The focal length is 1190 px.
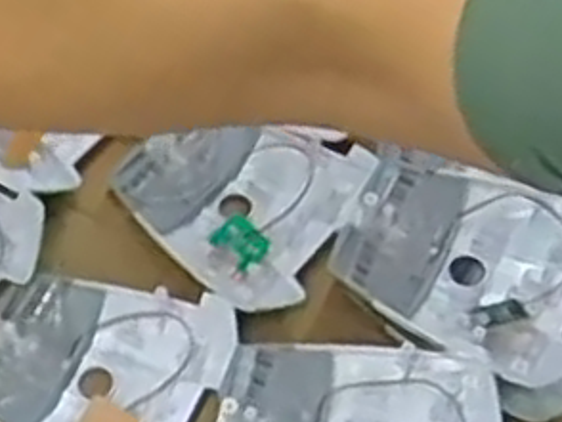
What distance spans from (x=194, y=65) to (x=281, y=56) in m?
0.027

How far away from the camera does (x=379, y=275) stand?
0.530 meters

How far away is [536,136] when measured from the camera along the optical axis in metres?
0.317

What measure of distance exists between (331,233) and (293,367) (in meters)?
0.083

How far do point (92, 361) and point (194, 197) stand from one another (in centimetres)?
9.5

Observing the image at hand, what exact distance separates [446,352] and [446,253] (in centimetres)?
5.6

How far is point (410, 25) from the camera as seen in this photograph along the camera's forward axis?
33.9 centimetres

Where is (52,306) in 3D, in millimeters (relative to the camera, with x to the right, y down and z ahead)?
(-103, 43, 533)

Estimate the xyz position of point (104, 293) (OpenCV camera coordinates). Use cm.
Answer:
(-8.0, 3.7, 53.5)

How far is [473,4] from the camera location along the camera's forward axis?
1.053ft

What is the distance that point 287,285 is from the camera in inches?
21.25

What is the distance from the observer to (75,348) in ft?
1.725

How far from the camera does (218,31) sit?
35.8cm

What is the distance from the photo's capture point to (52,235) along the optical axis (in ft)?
1.857

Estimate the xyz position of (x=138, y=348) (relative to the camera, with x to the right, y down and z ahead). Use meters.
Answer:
(-0.064, 0.062, 0.530)

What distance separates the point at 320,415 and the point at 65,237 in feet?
0.511

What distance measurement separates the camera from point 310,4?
0.348 m
